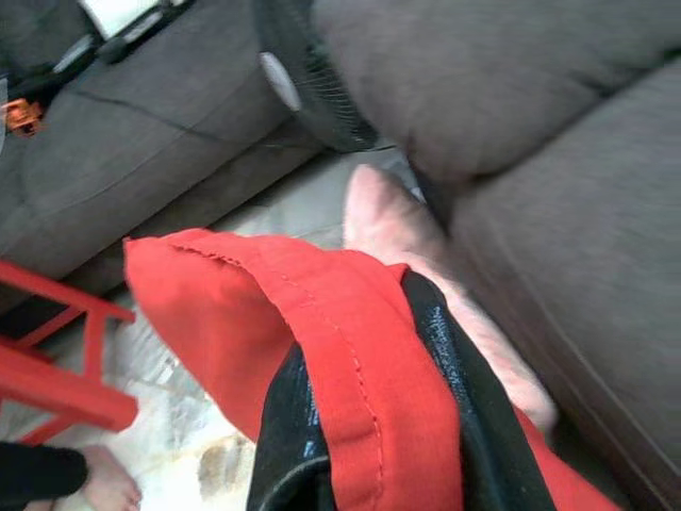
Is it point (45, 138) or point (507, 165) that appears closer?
point (507, 165)

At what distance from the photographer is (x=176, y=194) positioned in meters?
0.925

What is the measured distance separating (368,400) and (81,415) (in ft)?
3.482

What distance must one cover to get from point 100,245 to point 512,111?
0.904 metres

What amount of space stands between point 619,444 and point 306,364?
321 millimetres

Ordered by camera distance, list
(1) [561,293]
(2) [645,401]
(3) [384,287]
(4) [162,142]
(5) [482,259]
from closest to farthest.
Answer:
(3) [384,287] → (2) [645,401] → (1) [561,293] → (5) [482,259] → (4) [162,142]

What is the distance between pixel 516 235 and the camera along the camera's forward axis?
0.342 metres

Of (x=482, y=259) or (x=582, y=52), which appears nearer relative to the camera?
(x=582, y=52)

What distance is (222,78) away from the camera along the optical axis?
2.775 feet

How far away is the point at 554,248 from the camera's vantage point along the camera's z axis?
0.316m

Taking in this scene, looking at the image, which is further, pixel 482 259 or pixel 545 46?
pixel 482 259

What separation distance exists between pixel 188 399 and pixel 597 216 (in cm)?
89.8

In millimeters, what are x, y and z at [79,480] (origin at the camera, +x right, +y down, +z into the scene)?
(-525, 459, 863)

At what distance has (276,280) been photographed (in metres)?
0.076

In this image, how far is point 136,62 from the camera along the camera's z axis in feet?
3.002

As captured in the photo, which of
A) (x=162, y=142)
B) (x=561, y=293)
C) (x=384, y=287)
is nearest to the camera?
(x=384, y=287)

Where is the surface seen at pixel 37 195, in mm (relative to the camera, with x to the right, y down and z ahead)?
(-611, -113, 864)

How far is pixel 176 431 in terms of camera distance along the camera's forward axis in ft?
3.012

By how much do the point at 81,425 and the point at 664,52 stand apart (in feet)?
3.844

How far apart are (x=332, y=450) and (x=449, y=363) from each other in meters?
0.022

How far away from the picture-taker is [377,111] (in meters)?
0.363

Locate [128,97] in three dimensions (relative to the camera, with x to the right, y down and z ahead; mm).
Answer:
(-441, -319, 890)

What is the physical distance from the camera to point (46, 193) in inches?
33.80
